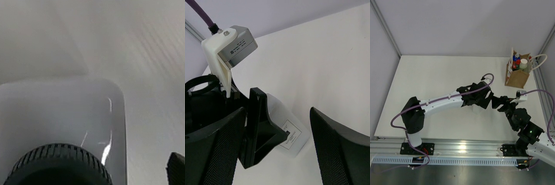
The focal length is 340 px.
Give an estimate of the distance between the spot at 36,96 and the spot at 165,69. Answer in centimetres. My estimate is 17.6 cm.
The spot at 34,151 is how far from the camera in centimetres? Approximately 10.1 cm.
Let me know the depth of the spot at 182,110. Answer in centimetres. That's 26.9 cm.
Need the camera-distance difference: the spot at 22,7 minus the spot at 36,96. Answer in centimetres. Something like 14.9 cm.
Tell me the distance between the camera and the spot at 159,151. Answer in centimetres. 27.0 cm or so.
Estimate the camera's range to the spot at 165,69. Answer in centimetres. Roughly 26.6 cm.
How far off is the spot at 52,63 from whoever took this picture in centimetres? It's 26.0 cm away.
